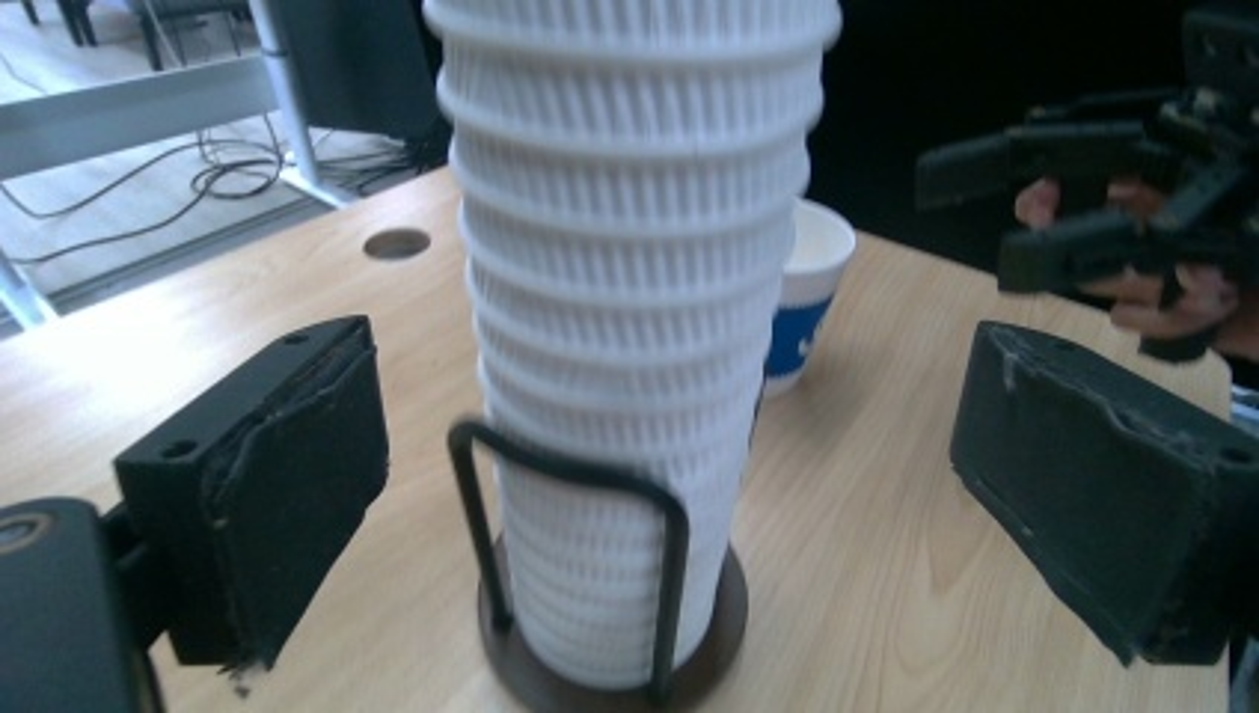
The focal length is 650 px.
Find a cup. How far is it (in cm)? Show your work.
Location: (823, 248)
Endpoints: (794, 380), (829, 208)
Span in the image = √((829 − 794)² + (380 − 208)²) = 176 px
True span ≈ 9.4 cm
Distance from the camera = focal length × true span ÷ span in the image = 650 × 9.4 ÷ 176 = 34.7 cm
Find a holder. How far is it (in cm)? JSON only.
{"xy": [678, 687], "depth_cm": 22.8}
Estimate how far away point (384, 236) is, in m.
0.49
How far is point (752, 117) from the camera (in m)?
0.11
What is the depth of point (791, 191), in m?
0.13
